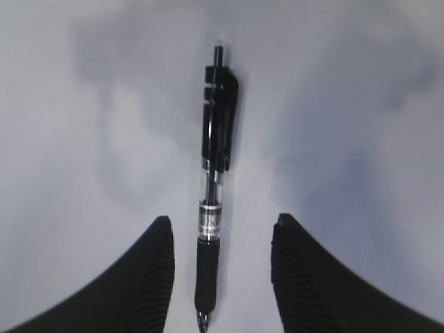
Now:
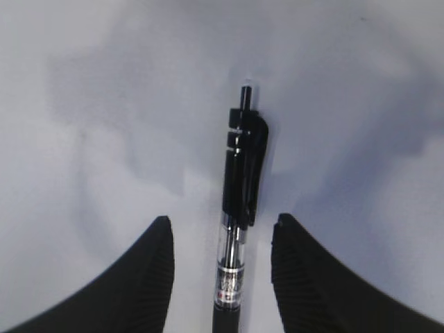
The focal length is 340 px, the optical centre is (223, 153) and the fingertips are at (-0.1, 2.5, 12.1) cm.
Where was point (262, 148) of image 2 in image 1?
[234, 101]
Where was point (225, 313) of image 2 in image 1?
[206, 245]
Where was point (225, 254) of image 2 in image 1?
[205, 195]
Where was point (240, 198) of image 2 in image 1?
[216, 145]
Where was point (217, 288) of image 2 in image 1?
[199, 224]
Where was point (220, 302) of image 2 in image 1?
[202, 236]
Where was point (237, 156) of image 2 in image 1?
[213, 108]
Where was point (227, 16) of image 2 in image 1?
out of view
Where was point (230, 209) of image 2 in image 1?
[208, 155]
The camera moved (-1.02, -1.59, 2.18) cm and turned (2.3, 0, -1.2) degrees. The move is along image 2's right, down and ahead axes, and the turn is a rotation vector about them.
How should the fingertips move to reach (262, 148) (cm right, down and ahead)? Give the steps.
Match in image 1: (234, 101)
Lens distortion: small
Corrected for the turn = (234, 101) rotated by (-2.3, 0, 1.2) degrees = (235, 115)
Shift in y = 115 - 148 = -33 px
Pixels from centre = 115 - 153 = -38 px
Depth = (focal length × move down - pixels from centre × move ahead) / shift = (340 × (-1.59) - (-38) × 2.18) / (-33) = (-540.6 - (-82.84)) / (-33) = -457.76 / (-33) = 13.9 cm
Right of the camera = (x - centre x) × depth / focal length = (262 - 223) × 13.9 / 340 = 1.6 cm
Down from the camera = (y - centre y) × depth / focal length = (148 - 153) × 13.9 / 340 = -0.2 cm
Offset = (right, down, depth) - fingertips = (1.6, -0.2, 13.9) - (-0.1, 2.5, 12.1) = (1.7, -2.7, 1.8) cm
If I closed now, would that point be between the fingertips? no
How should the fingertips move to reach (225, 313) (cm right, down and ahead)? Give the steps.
Match in image 1: (206, 245)
Lens distortion: small
Corrected for the turn = (206, 245) rotated by (-2.3, 0, 1.2) degrees = (204, 259)
Shift in y = 259 - 313 = -54 px
Pixels from centre = 259 - 153 = 106 px
Depth = (focal length × move down - pixels from centre × move ahead) / shift = (340 × (-1.59) - 106 × 2.18) / (-54) = (-540.6 - 231.08) / (-54) = -771.68 / (-54) = 14.3 cm
Right of the camera = (x - centre x) × depth / focal length = (225 - 223) × 14.3 / 340 = 0.1 cm
Down from the camera = (y - centre y) × depth / focal length = (313 - 153) × 14.3 / 340 = 6.7 cm
Offset = (right, down, depth) - fingertips = (0.1, 6.7, 14.3) - (-0.1, 2.5, 12.1) = (0.2, 4.2, 2.2) cm
If I closed now, would that point be between the fingertips? no
